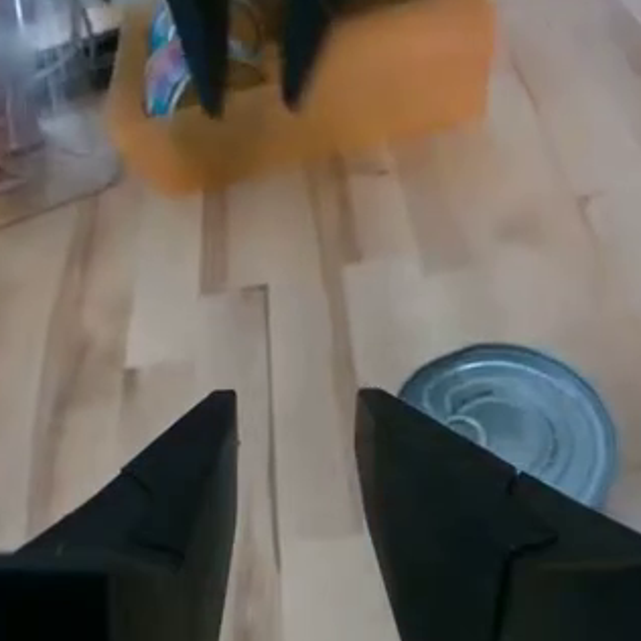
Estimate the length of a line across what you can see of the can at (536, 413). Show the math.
Physical size ≈ 7.6 cm
Opposite edges: (440, 357), (615, 459)
Size in the image = sqrt((615 - 440)^2 + (459 - 357)^2) = 203 px
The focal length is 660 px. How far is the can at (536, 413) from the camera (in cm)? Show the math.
Distance = focal length * physical size / size in the image = 660 * 7.6 / 203 = 24.7 cm
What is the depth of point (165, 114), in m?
0.422
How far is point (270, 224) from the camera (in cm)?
42.0
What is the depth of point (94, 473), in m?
0.341
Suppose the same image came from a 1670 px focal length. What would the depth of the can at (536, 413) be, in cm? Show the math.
Distance = focal length * physical size / size in the image = 1670 * 7.6 / 203 = 62.5 cm
